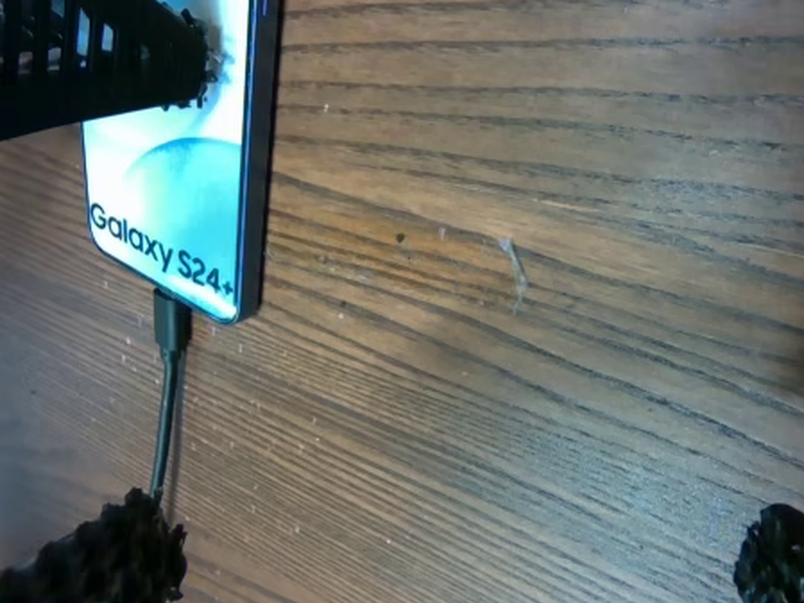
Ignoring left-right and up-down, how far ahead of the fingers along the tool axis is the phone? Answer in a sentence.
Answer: The along-axis distance from the fingertips to the phone works out to 10.0 cm.
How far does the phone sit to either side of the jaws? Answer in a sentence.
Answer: I need to move sideways to line up with the phone, and the move is 8.8 cm left.
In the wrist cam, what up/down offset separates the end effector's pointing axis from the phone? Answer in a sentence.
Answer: In the gripper frame, the vertical correction needed to align with the phone is 4.4 cm up.
